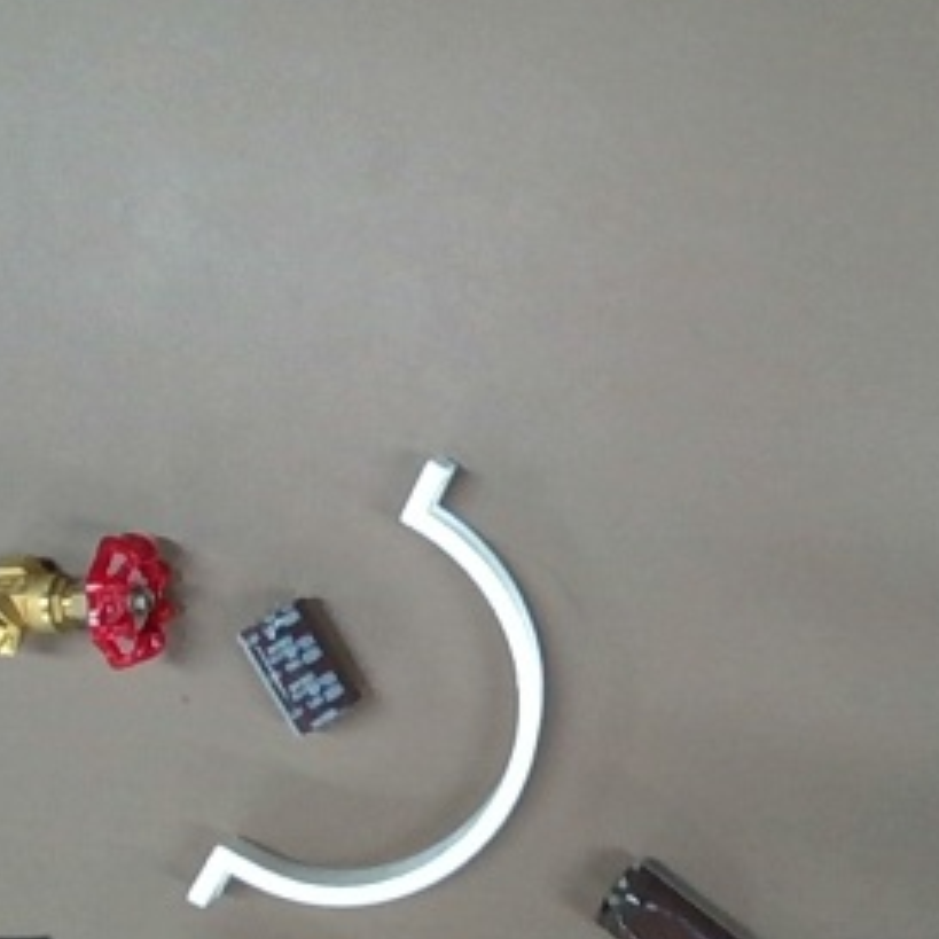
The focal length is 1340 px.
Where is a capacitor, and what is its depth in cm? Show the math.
Pixel: (304, 665)
Edges: (273, 610), (335, 721)
Span in the image = sqrt((335 - 273)**2 + (721 - 610)**2) = 127 px
Real span ~ 4.8 cm
Distance = focal length * real span / span in the image = 1340 * 4.8 / 127 = 50.6 cm
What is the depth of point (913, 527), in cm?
50.9
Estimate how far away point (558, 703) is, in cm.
52.4
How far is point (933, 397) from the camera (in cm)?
50.4
